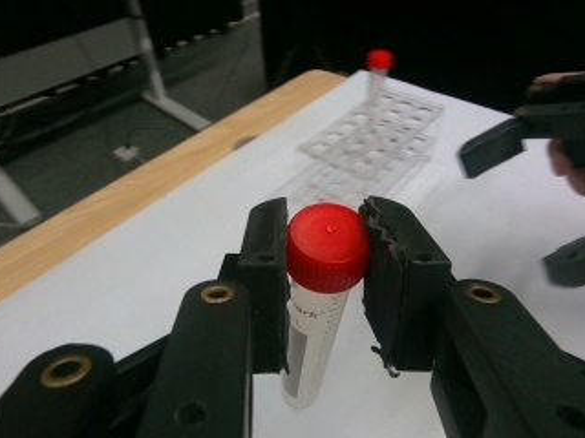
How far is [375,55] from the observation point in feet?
1.30

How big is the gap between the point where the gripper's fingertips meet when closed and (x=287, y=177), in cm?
35.6

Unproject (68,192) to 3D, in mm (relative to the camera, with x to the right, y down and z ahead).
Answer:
(-810, -96, 1421)

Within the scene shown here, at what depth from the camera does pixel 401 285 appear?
75mm

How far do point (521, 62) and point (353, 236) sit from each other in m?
1.02

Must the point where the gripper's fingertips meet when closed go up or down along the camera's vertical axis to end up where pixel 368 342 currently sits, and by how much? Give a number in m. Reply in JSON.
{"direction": "down", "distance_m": 0.090}

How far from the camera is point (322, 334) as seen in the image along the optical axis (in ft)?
0.38

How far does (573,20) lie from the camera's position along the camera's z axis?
783 mm

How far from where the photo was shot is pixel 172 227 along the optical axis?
41.4 centimetres

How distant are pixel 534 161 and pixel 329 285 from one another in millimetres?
476

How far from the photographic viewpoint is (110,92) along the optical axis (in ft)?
6.47

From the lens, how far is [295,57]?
5.120 ft

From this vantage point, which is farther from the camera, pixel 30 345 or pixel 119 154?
pixel 119 154

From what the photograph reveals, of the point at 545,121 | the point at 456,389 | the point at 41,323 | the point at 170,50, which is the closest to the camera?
the point at 456,389

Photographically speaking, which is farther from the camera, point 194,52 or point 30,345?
point 194,52

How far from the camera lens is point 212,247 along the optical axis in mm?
393

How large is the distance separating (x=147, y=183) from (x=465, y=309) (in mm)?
487

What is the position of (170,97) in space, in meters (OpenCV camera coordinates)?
(-0.582, -0.582, 1.892)

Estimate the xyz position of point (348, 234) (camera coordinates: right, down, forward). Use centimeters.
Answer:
(1.3, 0.4, 9.5)

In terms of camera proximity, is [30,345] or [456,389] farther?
[30,345]

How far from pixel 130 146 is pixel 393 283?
1691 mm

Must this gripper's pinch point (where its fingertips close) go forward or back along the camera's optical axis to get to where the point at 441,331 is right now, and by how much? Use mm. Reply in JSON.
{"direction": "back", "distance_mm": 39}

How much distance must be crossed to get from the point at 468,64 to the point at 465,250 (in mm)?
813

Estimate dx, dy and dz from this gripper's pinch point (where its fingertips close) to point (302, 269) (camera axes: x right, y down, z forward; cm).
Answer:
(-0.6, 0.4, -2.2)

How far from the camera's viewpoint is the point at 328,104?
584 millimetres

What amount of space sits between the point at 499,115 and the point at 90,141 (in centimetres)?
159.9

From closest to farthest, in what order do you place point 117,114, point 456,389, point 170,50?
point 456,389 → point 117,114 → point 170,50
